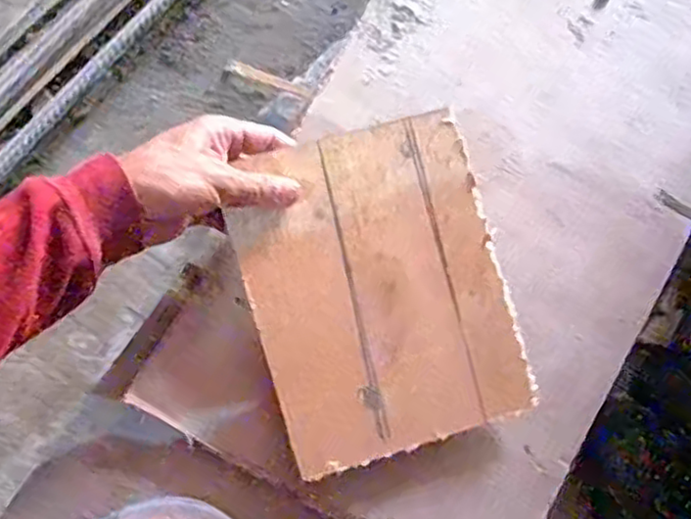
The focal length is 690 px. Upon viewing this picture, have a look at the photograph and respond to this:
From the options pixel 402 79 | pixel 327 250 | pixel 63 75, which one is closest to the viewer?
pixel 327 250

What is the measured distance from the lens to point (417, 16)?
555 mm

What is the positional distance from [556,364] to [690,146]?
215mm

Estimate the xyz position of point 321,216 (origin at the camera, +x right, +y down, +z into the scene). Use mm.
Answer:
(-16, -29, 473)

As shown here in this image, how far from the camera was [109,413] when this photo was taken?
496 mm

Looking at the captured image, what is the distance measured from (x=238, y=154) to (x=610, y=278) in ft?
1.002

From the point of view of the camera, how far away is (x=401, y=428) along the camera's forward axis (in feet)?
1.585

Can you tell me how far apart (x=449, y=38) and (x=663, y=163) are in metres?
0.201

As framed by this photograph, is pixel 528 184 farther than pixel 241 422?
Yes

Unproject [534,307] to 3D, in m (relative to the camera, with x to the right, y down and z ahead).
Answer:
(0.148, 0.038, 0.540)

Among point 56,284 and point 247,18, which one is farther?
point 247,18

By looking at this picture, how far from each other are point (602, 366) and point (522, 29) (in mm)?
277

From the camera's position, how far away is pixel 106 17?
71.5 cm

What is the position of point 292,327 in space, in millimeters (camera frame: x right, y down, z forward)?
(-37, 47, 476)

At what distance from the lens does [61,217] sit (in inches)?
14.75

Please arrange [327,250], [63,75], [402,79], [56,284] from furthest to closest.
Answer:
[63,75]
[402,79]
[327,250]
[56,284]

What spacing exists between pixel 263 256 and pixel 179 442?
149mm

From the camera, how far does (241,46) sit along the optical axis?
75.4 cm

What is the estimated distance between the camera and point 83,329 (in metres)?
0.728

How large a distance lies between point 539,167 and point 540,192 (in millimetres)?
20

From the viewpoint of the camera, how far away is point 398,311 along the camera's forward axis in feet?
1.594

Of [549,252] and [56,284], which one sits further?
[549,252]

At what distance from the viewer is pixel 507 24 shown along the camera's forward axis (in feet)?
1.855
